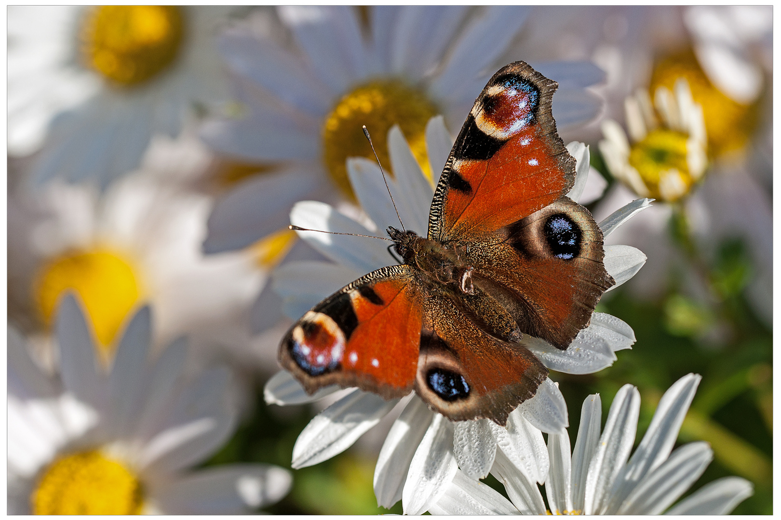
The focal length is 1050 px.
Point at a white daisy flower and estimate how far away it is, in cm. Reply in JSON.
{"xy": [355, 94], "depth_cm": 17.6}
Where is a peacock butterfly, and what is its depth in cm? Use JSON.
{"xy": [469, 274], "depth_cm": 14.1}
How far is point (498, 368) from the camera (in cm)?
13.1
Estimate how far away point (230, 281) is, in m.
0.231
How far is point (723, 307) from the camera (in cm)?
17.9
